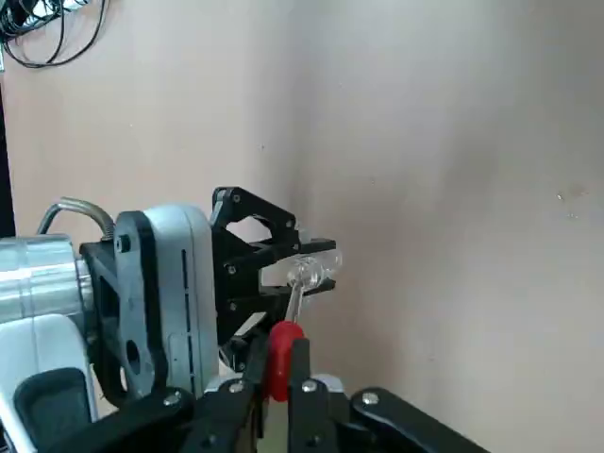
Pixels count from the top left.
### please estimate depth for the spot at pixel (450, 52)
About 36.6 cm.

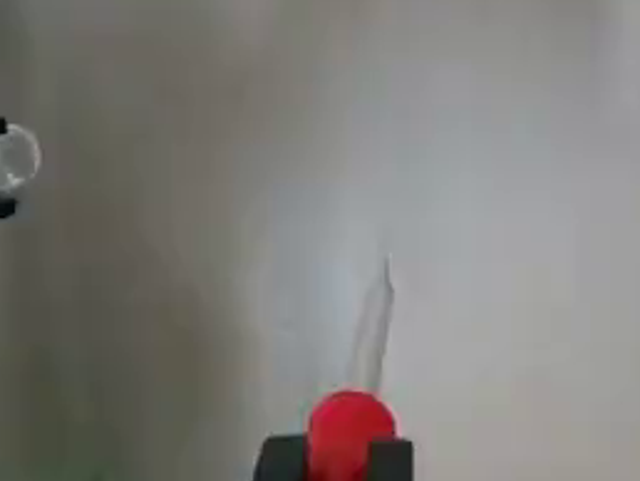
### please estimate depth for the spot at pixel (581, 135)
About 43.5 cm.

